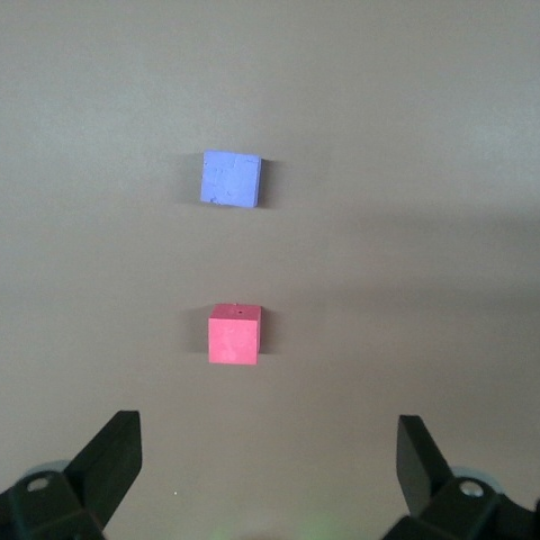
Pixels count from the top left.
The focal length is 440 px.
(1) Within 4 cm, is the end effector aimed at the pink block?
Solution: No.
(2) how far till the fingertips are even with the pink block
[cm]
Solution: 36.8 cm.
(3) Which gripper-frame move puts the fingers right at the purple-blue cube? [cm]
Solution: Left: 6.6 cm, up: 14.0 cm, forward: 34.4 cm.
